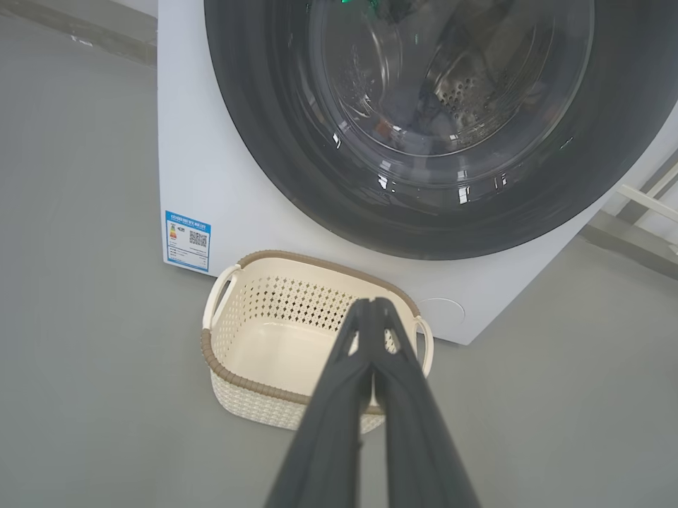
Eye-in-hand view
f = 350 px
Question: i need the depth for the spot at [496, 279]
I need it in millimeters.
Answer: 550

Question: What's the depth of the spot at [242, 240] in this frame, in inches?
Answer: 21.7

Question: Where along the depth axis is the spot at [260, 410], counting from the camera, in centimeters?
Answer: 41.8

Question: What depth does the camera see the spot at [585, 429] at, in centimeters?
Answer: 61.8

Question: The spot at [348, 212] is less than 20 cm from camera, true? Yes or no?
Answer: no

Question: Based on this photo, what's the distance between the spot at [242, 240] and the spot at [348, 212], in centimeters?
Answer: 19.4

